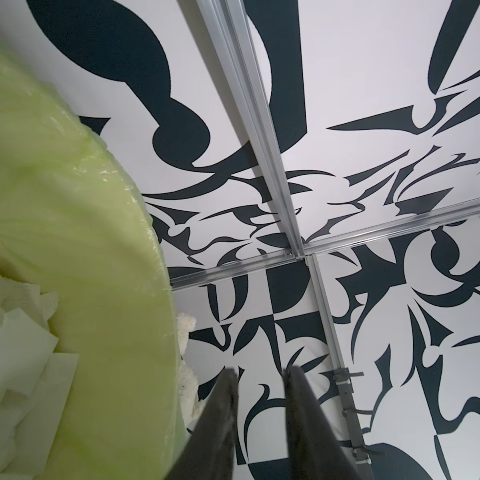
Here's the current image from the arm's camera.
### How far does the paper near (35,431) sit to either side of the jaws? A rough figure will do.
Left by 16 cm.

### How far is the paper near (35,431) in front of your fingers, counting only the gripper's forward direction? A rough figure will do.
5 cm.

